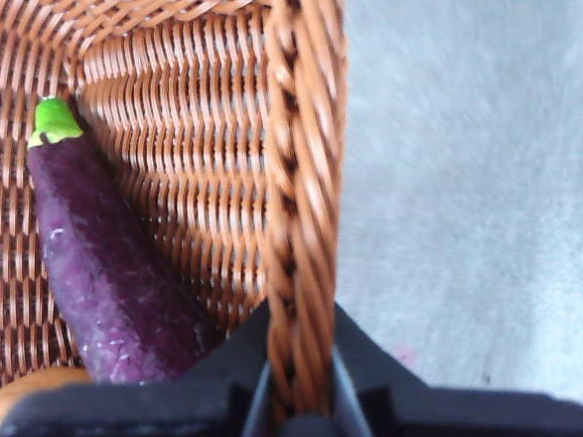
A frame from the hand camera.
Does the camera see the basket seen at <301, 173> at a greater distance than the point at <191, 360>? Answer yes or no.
No.

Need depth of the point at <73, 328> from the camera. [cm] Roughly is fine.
Approx. 17 centimetres.

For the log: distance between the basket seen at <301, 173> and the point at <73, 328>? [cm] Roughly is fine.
Approx. 12 centimetres.

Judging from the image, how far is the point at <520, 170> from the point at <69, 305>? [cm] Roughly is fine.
Approx. 20 centimetres.

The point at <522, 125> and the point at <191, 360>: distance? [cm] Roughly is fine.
Approx. 18 centimetres.

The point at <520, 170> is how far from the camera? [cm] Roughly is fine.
Approx. 21 centimetres.

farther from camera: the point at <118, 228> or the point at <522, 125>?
The point at <522, 125>.

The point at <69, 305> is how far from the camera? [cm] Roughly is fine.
Approx. 17 centimetres.

